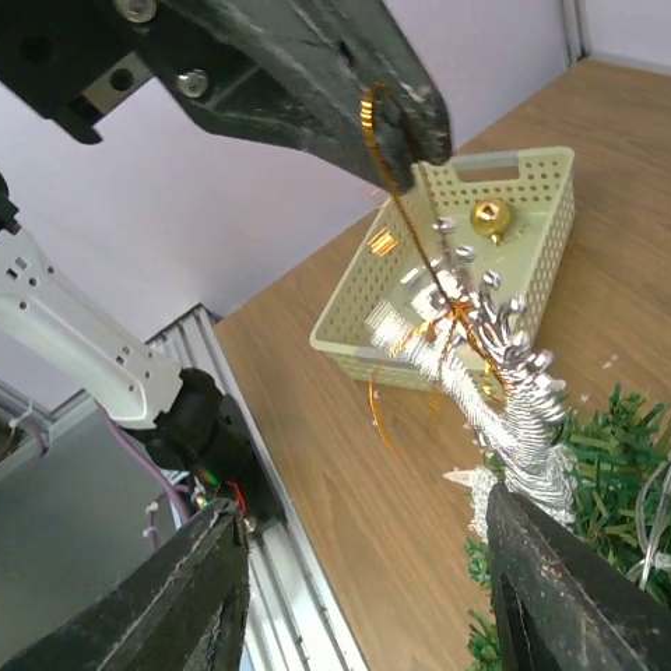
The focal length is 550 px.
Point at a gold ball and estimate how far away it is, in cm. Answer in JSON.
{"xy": [491, 215], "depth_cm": 64.4}
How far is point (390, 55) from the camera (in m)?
0.080
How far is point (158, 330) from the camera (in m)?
0.833
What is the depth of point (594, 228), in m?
0.609
